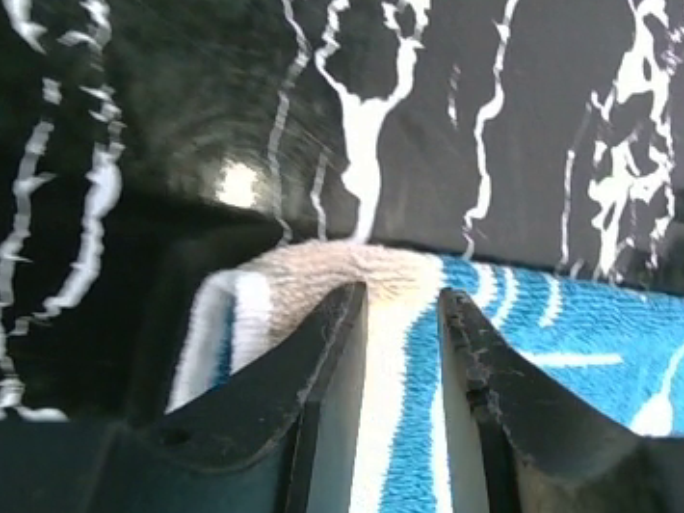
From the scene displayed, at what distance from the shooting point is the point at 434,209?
166mm

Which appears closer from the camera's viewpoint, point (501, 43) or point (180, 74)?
point (180, 74)

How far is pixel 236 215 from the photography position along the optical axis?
0.135 meters

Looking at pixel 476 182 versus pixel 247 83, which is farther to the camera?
pixel 476 182

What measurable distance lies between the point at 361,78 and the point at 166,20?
0.134 feet

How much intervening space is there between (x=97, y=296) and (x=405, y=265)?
0.207 feet

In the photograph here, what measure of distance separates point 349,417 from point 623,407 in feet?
0.421

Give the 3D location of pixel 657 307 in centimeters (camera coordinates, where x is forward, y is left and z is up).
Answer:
(22.4, -9.7, -1.6)

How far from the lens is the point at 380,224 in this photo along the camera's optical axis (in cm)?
15.7

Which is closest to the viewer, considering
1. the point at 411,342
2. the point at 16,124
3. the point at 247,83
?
the point at 16,124

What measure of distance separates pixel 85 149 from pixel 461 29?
8.2 centimetres

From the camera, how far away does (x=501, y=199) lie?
18.0cm

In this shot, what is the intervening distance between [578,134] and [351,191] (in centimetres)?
7.6

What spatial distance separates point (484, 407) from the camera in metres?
0.089

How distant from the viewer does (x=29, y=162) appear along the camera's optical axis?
111 millimetres

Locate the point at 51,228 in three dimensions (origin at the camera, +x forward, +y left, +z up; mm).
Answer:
(116, 43, 4)

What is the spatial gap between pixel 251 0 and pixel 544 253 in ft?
0.358

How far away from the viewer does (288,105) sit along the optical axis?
0.135 m

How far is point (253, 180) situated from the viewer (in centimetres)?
13.6

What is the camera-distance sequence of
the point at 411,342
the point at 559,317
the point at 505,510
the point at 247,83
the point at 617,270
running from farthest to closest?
the point at 617,270, the point at 559,317, the point at 411,342, the point at 247,83, the point at 505,510

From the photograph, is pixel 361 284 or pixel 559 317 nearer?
pixel 361 284

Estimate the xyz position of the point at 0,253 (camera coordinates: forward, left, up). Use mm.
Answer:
(113, 49, 1)

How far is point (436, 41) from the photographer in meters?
0.152
